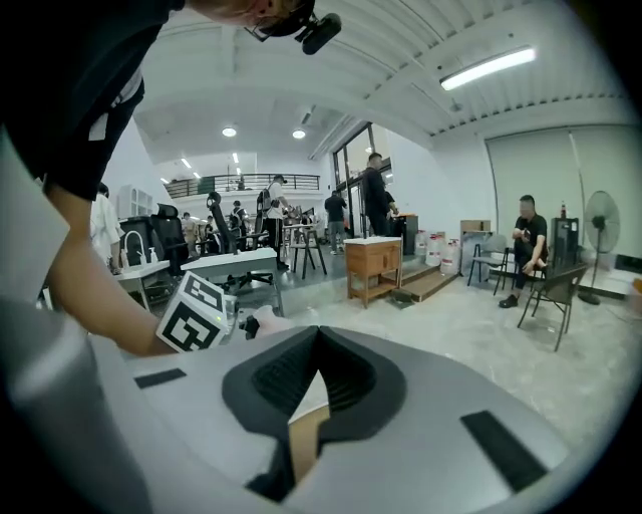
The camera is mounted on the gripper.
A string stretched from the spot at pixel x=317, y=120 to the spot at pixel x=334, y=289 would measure 6.7 m.
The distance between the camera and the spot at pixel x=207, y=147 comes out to 4.6 m.
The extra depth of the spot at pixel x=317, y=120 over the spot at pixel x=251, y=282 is 3.4 m.
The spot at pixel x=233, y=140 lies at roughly 4.9 m from the camera.
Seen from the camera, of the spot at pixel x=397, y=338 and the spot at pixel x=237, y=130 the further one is the spot at pixel x=237, y=130.
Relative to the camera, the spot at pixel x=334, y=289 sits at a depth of 1.8 m.
